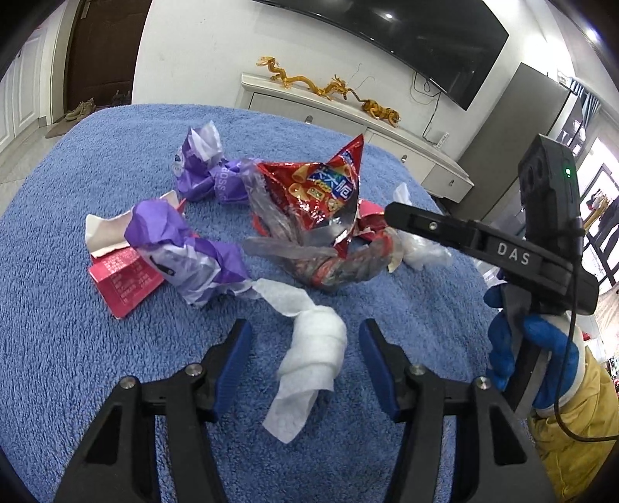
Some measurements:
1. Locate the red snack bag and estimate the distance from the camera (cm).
x=320, y=190, 17 cm
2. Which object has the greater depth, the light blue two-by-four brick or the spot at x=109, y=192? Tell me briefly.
No light blue two-by-four brick in view, so I can't say.
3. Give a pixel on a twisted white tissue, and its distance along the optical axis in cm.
x=313, y=348, 10 cm
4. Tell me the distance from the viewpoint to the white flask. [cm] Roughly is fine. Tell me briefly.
No white flask in view, so I can't say.
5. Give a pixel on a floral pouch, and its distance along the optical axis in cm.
The camera can't see the floral pouch from here.
